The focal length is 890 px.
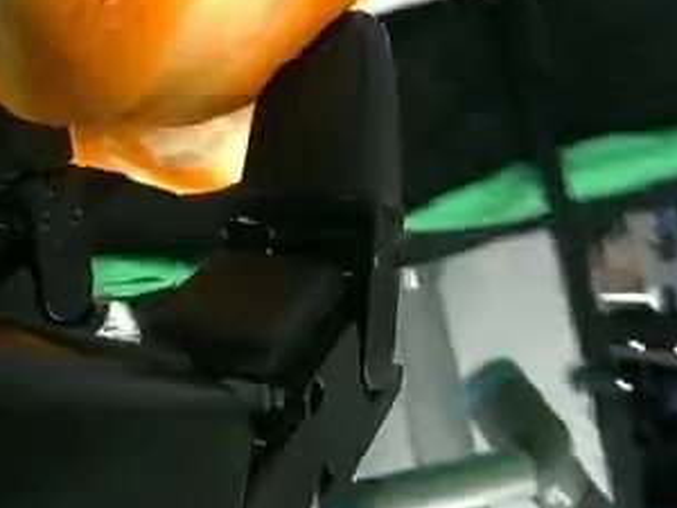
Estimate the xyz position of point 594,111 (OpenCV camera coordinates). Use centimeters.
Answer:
(22.0, -12.4, 78.2)

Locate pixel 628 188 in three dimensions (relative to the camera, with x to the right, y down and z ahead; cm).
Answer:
(32.9, -7.7, 104.5)

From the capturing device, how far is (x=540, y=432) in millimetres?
1352

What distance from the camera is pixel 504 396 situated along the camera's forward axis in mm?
1382

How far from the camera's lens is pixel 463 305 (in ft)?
6.034

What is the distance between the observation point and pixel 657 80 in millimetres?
777

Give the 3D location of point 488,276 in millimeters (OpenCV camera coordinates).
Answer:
(297, 42, 1835)

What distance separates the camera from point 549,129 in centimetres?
78.2

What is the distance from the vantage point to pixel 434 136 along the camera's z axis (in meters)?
0.796

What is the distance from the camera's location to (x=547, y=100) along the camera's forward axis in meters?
0.784

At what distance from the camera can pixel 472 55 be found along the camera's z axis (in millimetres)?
788

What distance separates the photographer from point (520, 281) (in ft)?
6.028
